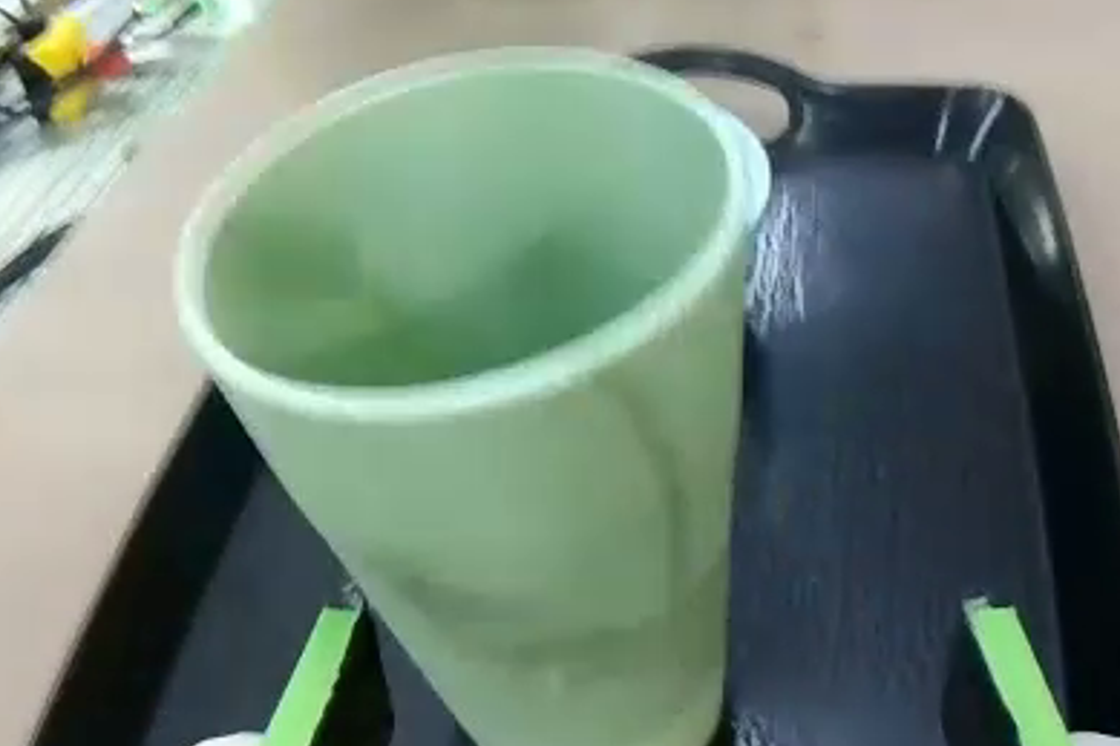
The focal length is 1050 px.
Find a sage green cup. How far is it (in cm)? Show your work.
Position in the image: (462, 283)
Edges: (437, 690), (475, 55)
Size in pixels = √((475 − 437)² + (690 − 55)²) = 636 px
Physical size ≈ 11.9 cm
Distance from the camera = focal length × physical size ÷ size in pixels = 1050 × 11.9 ÷ 636 = 19.6 cm
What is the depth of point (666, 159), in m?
0.173
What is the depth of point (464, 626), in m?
0.163
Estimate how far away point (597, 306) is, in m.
0.203
